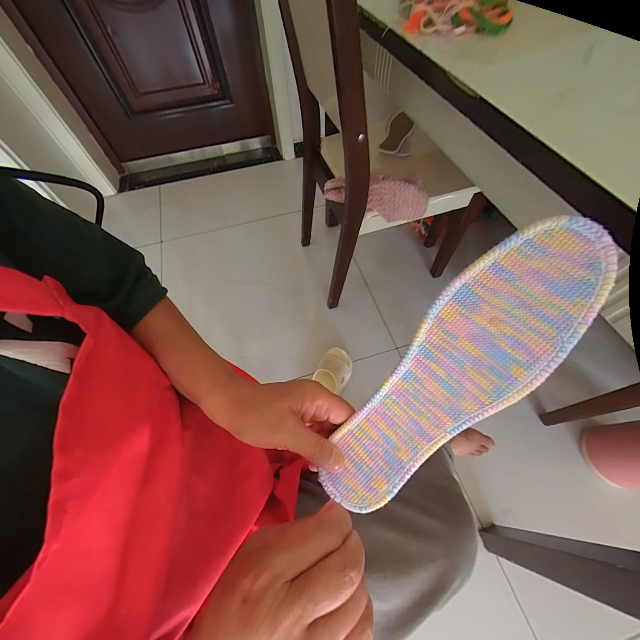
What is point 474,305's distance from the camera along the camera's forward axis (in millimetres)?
182

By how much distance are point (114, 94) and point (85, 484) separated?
171.7cm

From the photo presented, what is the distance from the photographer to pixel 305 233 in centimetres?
111.3

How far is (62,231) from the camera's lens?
0.686ft

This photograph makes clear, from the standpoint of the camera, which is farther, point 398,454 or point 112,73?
point 112,73

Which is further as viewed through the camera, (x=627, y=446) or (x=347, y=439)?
(x=627, y=446)

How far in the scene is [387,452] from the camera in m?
0.208

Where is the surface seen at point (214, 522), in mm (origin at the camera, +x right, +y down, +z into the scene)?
(-91, 174, 236)

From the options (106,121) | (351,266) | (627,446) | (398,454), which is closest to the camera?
(398,454)

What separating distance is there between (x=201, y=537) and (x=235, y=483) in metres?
0.047

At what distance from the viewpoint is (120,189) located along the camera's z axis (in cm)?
139.2

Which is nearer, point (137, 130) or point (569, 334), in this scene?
point (569, 334)

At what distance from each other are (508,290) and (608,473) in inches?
36.97

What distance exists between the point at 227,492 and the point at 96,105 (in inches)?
68.23

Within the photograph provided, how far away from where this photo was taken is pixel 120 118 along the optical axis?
1.283 meters

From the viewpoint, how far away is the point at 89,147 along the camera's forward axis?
4.109 feet

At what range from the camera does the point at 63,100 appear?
45.37 inches

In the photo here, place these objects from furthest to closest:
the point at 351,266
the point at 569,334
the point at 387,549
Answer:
the point at 351,266 → the point at 387,549 → the point at 569,334

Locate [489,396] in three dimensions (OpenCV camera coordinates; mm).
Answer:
(113, 51, 182)

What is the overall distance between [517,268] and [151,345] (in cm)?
28.1

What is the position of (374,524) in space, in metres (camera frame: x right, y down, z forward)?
(0.053, 0.199, 0.268)

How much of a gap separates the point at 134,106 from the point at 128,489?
1.689 meters

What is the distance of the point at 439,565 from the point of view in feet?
0.820
